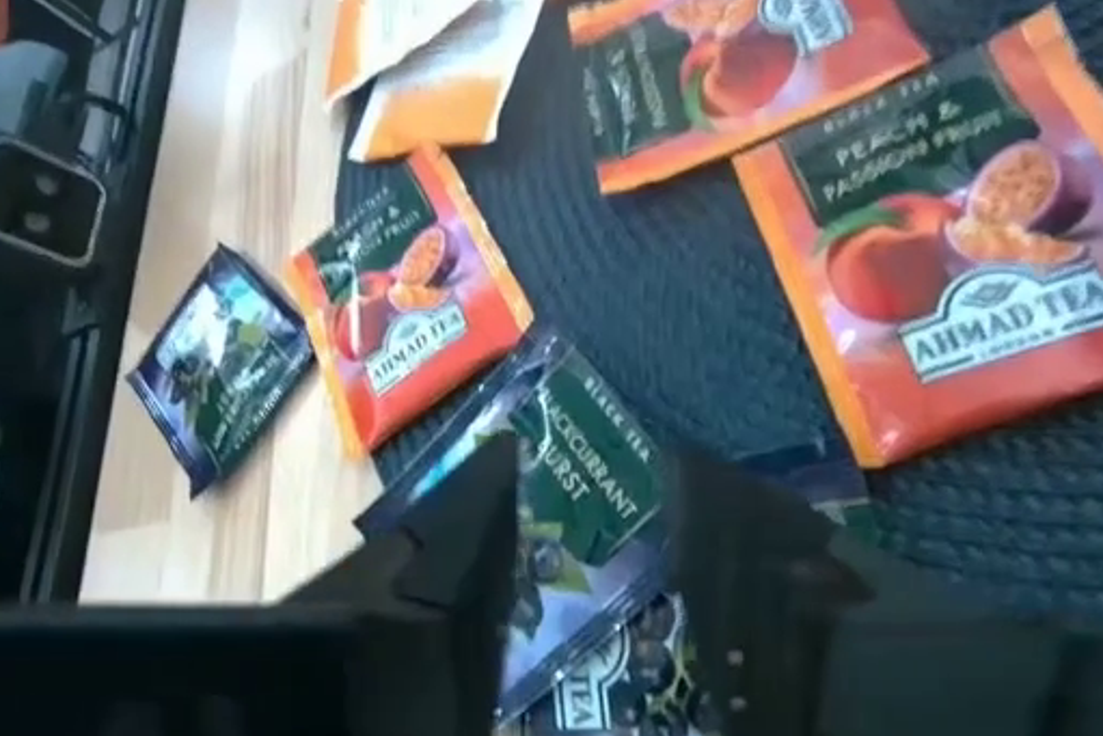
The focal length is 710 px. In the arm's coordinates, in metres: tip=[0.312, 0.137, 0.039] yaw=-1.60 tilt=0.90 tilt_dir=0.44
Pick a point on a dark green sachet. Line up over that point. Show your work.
Dark green sachet: at (586, 536)
Going straight down, the gripper lands at: (688, 519)
Offset right in the image ≈ -0.022 m
Offset up in the image ≈ -0.002 m
Image right, in the arm's axes = (cos(yaw), sin(yaw)) = (cos(-1.60), sin(-1.60)) = (-0.029, -1.000)
Image up, in the arm's axes = (-sin(yaw), cos(yaw)) = (1.000, -0.029)
Move = offset right × image right + offset up × image up = -0.022 × (-0.029, -1.000) + (-0.002) × (1.000, -0.029) = (-0.001, 0.022) m
Target = tip + move = (0.312, 0.137) + (-0.001, 0.022) = (0.311, 0.159) m
Length of the move = √((-0.001)² + 0.022²) = 0.022 m
Lined up to begin with (within 0.02 m)? 0.022 ≥ 0.02, so no
